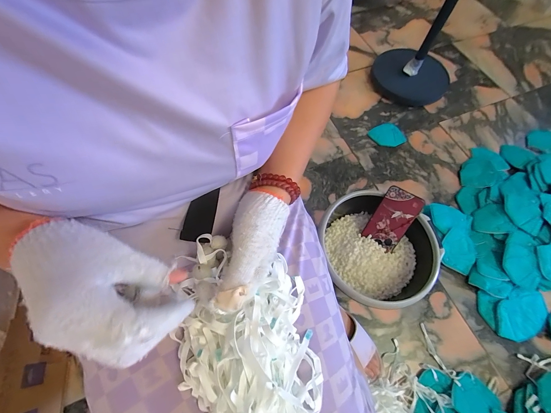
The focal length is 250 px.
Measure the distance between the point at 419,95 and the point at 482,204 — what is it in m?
0.517

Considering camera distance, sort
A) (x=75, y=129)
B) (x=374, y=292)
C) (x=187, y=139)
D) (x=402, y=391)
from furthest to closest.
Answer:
(x=402, y=391) > (x=374, y=292) > (x=187, y=139) > (x=75, y=129)

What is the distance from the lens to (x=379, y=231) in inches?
22.42

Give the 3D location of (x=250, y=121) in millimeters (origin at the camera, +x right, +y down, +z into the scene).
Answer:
(-20, -70, 206)

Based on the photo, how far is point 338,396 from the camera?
0.262 meters

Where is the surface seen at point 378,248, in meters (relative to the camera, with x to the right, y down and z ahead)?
(0.238, 0.095, 0.566)

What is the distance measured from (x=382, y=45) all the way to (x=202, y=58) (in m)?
1.390

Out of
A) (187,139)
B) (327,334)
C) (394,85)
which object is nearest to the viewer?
(187,139)

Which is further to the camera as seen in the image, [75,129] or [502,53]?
[502,53]

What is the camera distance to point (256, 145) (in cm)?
23.2

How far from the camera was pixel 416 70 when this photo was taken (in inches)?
39.86

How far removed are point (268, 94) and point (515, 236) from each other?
3.020 feet

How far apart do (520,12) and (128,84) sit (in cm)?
239.3

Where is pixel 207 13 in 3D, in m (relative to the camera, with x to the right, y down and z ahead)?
(-0.044, -0.124, 0.161)

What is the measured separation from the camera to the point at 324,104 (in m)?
0.338

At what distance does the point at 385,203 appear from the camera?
0.549 meters

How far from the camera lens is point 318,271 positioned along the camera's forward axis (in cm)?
34.4

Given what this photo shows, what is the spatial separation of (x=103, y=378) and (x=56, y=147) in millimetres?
247

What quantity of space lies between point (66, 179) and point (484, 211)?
3.431 feet

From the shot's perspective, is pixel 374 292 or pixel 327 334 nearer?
pixel 327 334

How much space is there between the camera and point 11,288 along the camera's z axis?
0.396 meters

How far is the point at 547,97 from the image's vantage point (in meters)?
1.039

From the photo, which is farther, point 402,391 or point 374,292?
point 402,391
